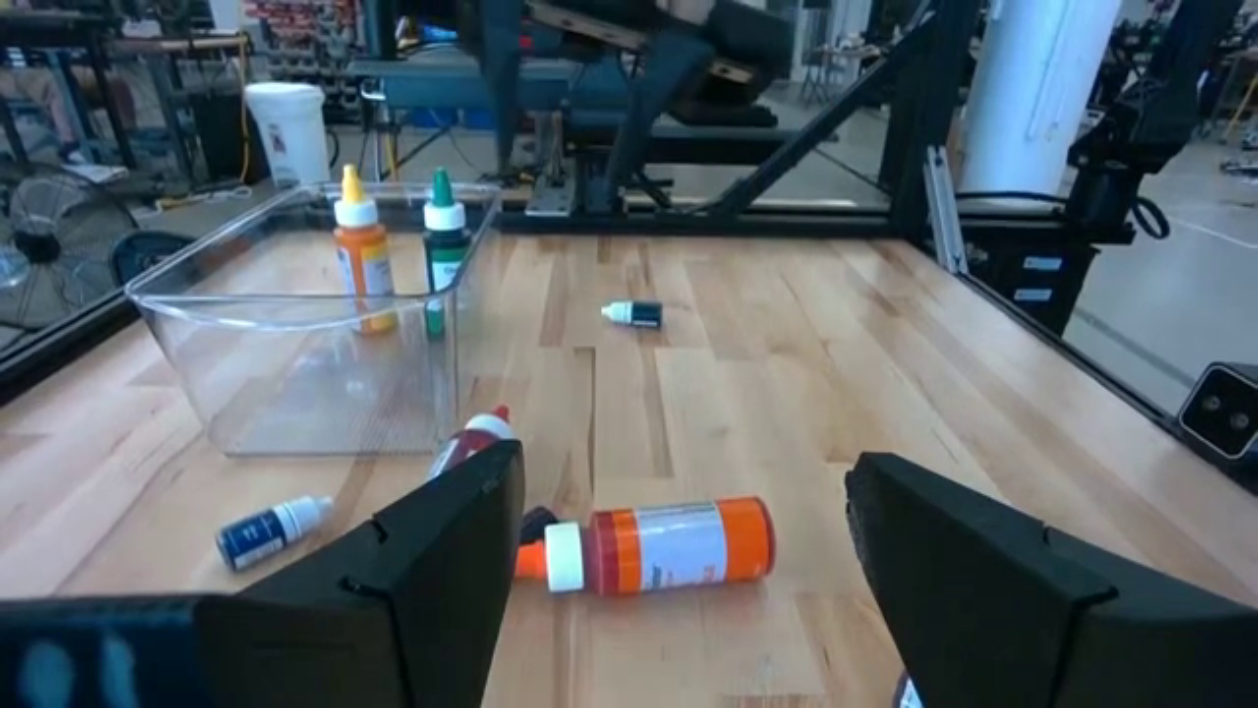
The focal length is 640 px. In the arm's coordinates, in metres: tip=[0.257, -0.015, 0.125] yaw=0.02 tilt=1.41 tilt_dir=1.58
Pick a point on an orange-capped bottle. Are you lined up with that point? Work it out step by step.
Orange-capped bottle: pixel (358, 248)
Where the gripper would land if lowered straight down: below the picture
Error right in the picture ≈ -0.179 m
Error up in the picture ≈ 0.290 m
Picture right, in the arm's axes = (cos(yaw), sin(yaw)) = (cos(0.02), sin(0.02)) = (1.000, 0.020)
Picture up, in the arm's axes = (-sin(yaw), cos(yaw)) = (-0.020, 1.000)
Move = error right × picture right + error up × picture up = -0.179 × (1.000, 0.020) + 0.290 × (-0.020, 1.000) = (-0.185, 0.286) m
Goal = tip + move = (0.257, -0.015) + (-0.185, 0.286) = (0.072, 0.271) m
Distance to move = √((-0.185)² + 0.286²) = 0.341 m
Lined up (within 0.02 m)? 0.341 ≥ 0.02, so no
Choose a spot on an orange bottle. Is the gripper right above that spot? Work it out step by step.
Orange bottle: pixel (659, 545)
Where the gripper would land if lowered straight down: below the picture
Error right in the picture ≈ 0.004 m
Error up in the picture ≈ 0.115 m
Picture right, in the arm's axes = (cos(yaw), sin(yaw)) = (cos(0.02), sin(0.02)) = (1.000, 0.020)
Picture up, in the arm's axes = (-sin(yaw), cos(yaw)) = (-0.020, 1.000)
Move = error right × picture right + error up × picture up = 0.004 × (1.000, 0.020) + 0.115 × (-0.020, 1.000) = (0.002, 0.115) m
Goal = tip + move = (0.257, -0.015) + (0.002, 0.115) = (0.259, 0.100) m
Distance to move = √(0.002² + 0.115²) = 0.115 m
Lined up (within 0.02 m)? 0.115 ≥ 0.02, so no
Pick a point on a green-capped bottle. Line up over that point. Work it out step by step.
Green-capped bottle: pixel (443, 250)
Where the gripper would land if lowered straight down: below the picture
Error right in the picture ≈ -0.139 m
Error up in the picture ≈ 0.332 m
Picture right, in the arm's axes = (cos(yaw), sin(yaw)) = (cos(0.02), sin(0.02)) = (1.000, 0.020)
Picture up, in the arm's axes = (-sin(yaw), cos(yaw)) = (-0.020, 1.000)
Move = error right × picture right + error up × picture up = -0.139 × (1.000, 0.020) + 0.332 × (-0.020, 1.000) = (-0.146, 0.329) m
Goal = tip + move = (0.257, -0.015) + (-0.146, 0.329) = (0.111, 0.314) m
Distance to move = √((-0.146)² + 0.329²) = 0.360 m
Already lined up (within 0.02 m)? 0.360 ≥ 0.02, so no
